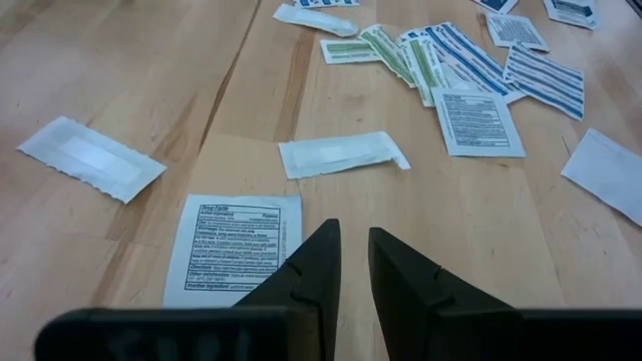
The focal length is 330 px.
### With 2 centimetres more along my pointing direction, would I still be short of the plain white oblong packet @ (67,145)? Answer yes or no.
Yes

### Check the wrist cam and decide if the hand goes up or down to aim at the plain white oblong packet @ (67,145). Answer in a sentence.
In image space, the end effector points at the plain white oblong packet @ (67,145) after moving up.

### To get my fingers lined up with the plain white oblong packet @ (67,145), which way and how far do I move sideways (cm)? Answer in a sentence.
Relative to the jaws, the side-to-side position of the plain white oblong packet @ (67,145) is 12.7 centimetres left.

